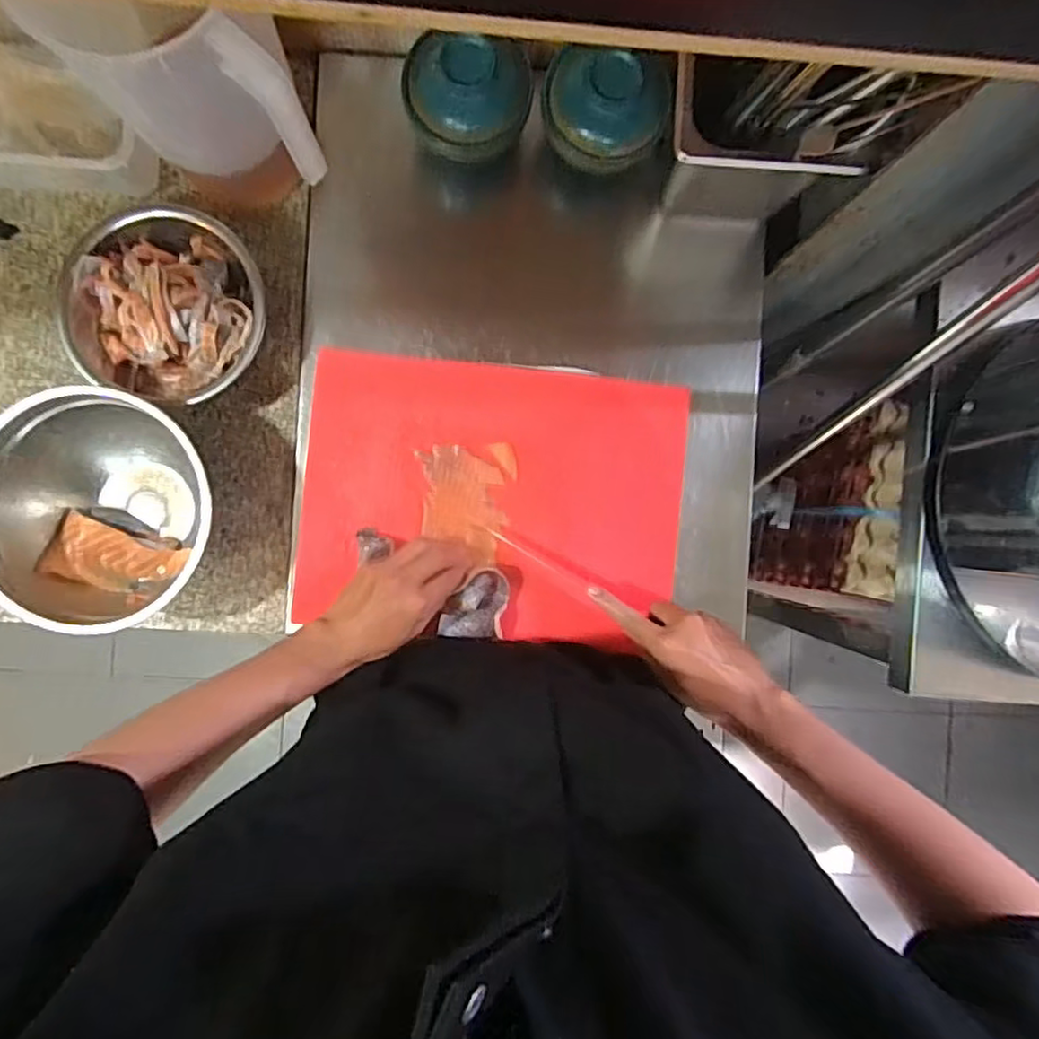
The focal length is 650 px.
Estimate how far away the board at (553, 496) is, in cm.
65.2
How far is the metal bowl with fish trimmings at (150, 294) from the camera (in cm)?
63.1
